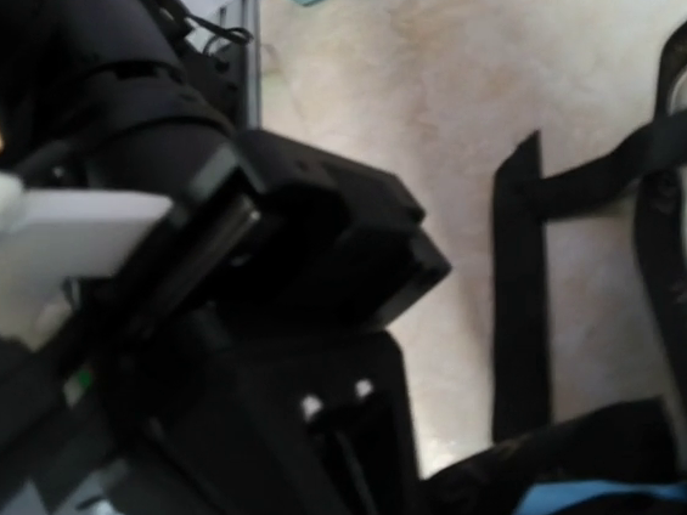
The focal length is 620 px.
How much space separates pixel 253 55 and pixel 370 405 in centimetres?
45.9

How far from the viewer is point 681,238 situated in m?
0.23

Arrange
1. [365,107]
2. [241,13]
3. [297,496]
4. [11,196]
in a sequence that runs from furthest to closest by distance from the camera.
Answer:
[241,13], [365,107], [297,496], [11,196]

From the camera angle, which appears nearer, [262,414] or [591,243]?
[262,414]

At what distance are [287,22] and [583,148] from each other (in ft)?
1.12

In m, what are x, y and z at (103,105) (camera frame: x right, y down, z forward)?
(-0.056, -0.036, 0.138)

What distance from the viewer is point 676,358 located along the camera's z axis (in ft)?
0.65

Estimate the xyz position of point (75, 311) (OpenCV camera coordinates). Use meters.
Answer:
(-0.055, 0.011, 0.120)

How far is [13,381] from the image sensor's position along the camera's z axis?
71 millimetres

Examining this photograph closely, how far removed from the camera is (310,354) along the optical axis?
0.386 feet

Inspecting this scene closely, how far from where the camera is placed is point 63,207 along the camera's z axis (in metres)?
0.09

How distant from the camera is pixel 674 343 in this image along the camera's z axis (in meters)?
0.20

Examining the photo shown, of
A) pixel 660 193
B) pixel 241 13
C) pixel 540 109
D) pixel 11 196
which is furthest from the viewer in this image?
pixel 241 13

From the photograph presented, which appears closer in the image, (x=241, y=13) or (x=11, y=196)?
(x=11, y=196)

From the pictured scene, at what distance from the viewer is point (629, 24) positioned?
30.7 centimetres

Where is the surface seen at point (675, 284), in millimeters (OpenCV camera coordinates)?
(124, 10, 215)

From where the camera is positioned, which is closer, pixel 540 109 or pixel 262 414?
pixel 262 414

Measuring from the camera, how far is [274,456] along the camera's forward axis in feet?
0.33

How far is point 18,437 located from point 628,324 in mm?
217

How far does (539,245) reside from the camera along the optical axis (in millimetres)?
268

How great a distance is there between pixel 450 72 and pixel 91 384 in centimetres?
31.0

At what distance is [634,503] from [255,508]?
0.10 m

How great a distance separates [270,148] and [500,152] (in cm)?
23.3
